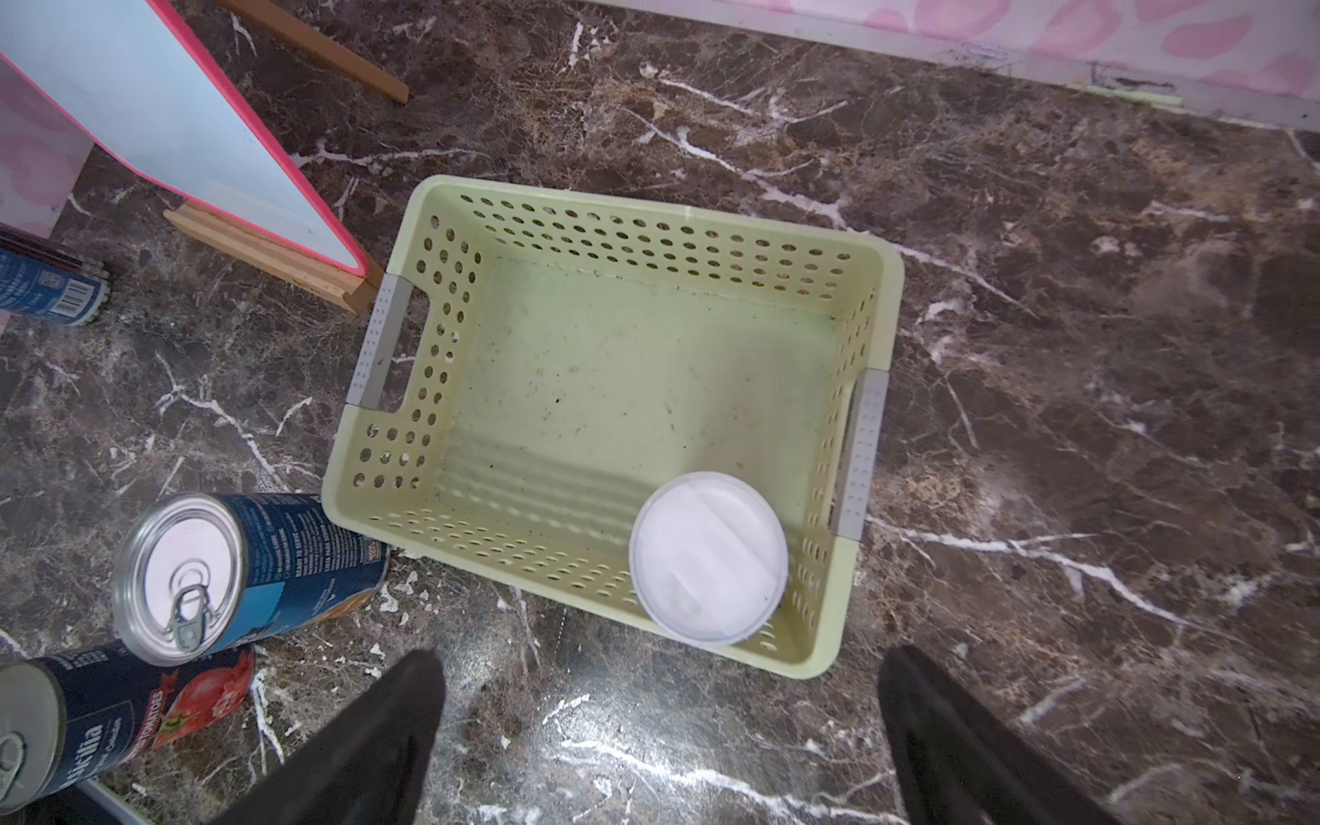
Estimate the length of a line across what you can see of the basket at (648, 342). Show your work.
Actual size ≈ 29.6 cm
Edge pixels: (358, 363), (873, 464)
Apparent size = √((873 − 358)² + (464 − 363)²) = 525 px
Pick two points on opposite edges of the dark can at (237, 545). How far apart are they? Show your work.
Actual size ≈ 8.0 cm
Edge pixels: (223, 495), (265, 637)
Apparent size = √((265 − 223)² + (637 − 495)²) = 148 px
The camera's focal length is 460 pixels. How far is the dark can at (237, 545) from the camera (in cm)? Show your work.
Depth = focal length × actual size ÷ apparent size = 460 × 8.0 ÷ 148 = 24.9 cm
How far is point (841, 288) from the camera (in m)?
0.278
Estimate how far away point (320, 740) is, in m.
0.070
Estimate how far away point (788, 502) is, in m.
0.305
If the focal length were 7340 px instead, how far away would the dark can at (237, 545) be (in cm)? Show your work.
Depth = focal length × actual size ÷ apparent size = 7340 × 8.0 ÷ 148 = 396.8 cm
